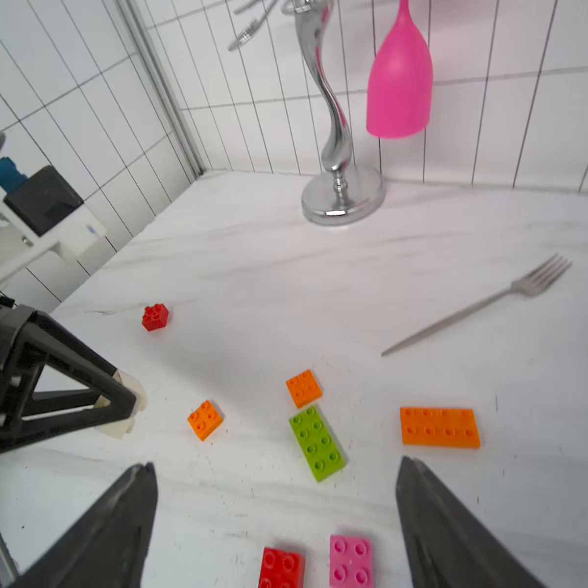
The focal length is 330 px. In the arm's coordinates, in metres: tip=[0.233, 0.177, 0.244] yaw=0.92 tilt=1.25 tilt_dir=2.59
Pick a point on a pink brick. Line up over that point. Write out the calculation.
Pink brick: at (350, 562)
Where the gripper would land: (360, 583)
Offset right in the image ≈ -0.004 m
Offset up in the image ≈ 0.009 m
Image right, in the arm's axes = (cos(yaw), sin(yaw)) = (cos(0.92), sin(0.92)) = (0.606, 0.796)
Image up, in the arm's axes = (-sin(yaw), cos(yaw)) = (-0.796, 0.606)
Move = offset right * image right + offset up * image up = -0.004 * (0.606, 0.796) + 0.009 * (-0.796, 0.606) = (-0.010, 0.002) m
Goal = tip + move = (0.233, 0.177) + (-0.010, 0.002) = (0.223, 0.179) m
Distance to move = sqrt((-0.010)^2 + 0.002^2) = 0.010 m
Lined up before moving (within 0.02 m)? 0.010 < 0.02, so yes
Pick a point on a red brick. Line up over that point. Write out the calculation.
Red brick: at (281, 568)
Where the gripper would land: (360, 583)
Offset right in the image ≈ -0.059 m
Offset up in the image ≈ 0.008 m
Image right, in the arm's axes = (cos(yaw), sin(yaw)) = (cos(0.92), sin(0.92)) = (0.606, 0.796)
Image up, in the arm's axes = (-sin(yaw), cos(yaw)) = (-0.796, 0.606)
Move = offset right * image right + offset up * image up = -0.059 * (0.606, 0.796) + 0.008 * (-0.796, 0.606) = (-0.042, -0.042) m
Goal = tip + move = (0.233, 0.177) + (-0.042, -0.042) = (0.191, 0.135) m
Distance to move = sqrt((-0.042)^2 + (-0.042)^2) = 0.059 m
Lined up before moving (within 0.02 m)? 0.059 >= 0.02, so no
